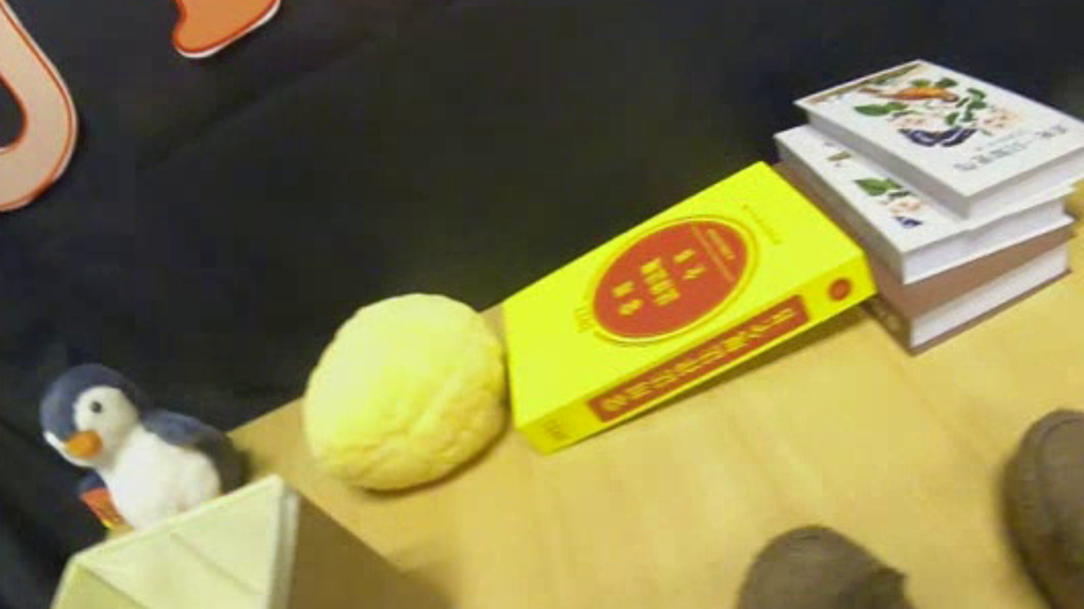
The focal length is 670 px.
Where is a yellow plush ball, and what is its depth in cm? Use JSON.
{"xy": [408, 372], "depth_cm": 45.2}
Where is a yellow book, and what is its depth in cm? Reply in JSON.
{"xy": [735, 270], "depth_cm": 44.5}
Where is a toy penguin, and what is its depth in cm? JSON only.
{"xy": [162, 464], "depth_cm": 54.7}
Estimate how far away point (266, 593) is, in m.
0.255
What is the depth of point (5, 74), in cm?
49.7
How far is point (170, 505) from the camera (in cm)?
55.3
